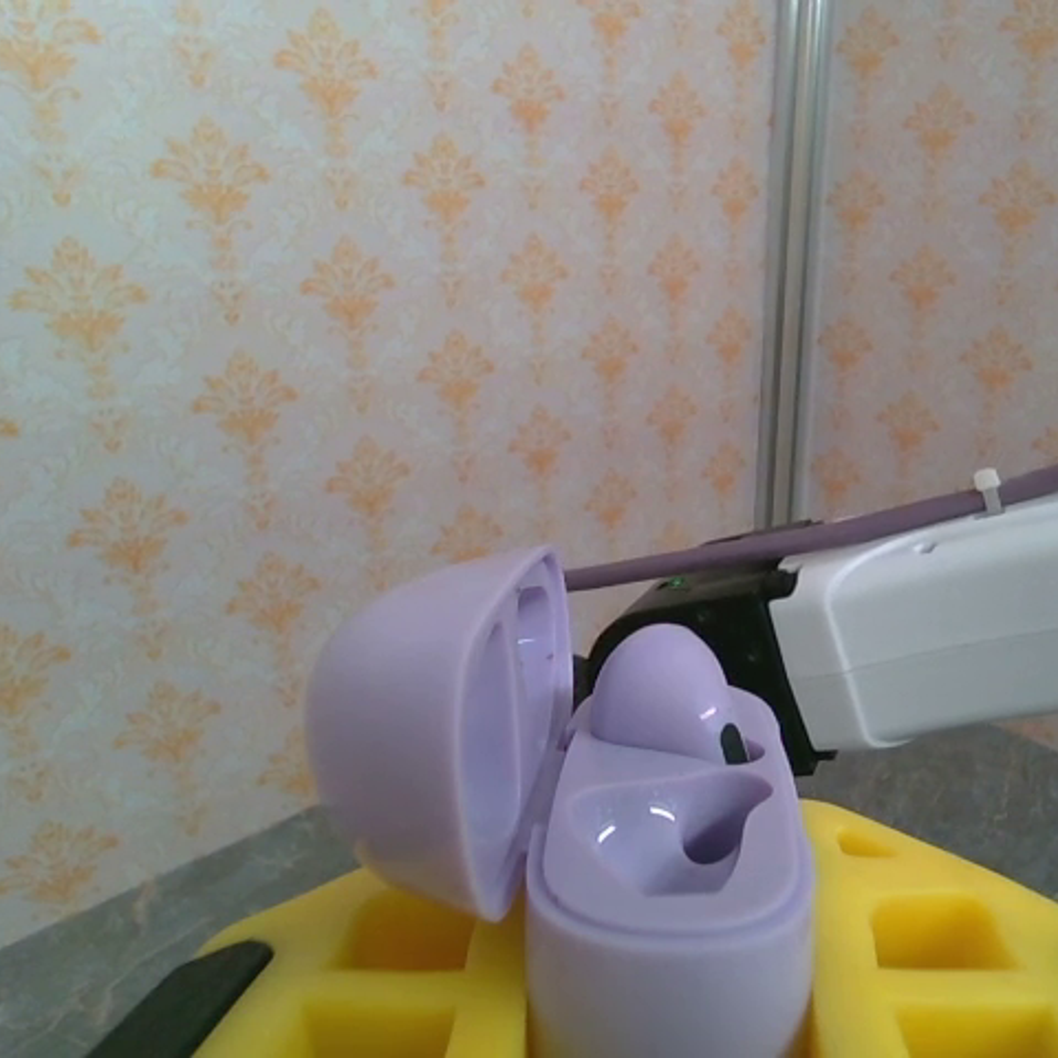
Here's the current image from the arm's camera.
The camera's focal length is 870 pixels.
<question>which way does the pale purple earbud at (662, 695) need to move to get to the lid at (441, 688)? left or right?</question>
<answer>left</answer>
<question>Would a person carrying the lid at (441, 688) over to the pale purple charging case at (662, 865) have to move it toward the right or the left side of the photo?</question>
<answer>right</answer>
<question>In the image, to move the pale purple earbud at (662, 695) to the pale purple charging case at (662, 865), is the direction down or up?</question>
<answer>down</answer>
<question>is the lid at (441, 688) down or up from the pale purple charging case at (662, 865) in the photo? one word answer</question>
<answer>up</answer>
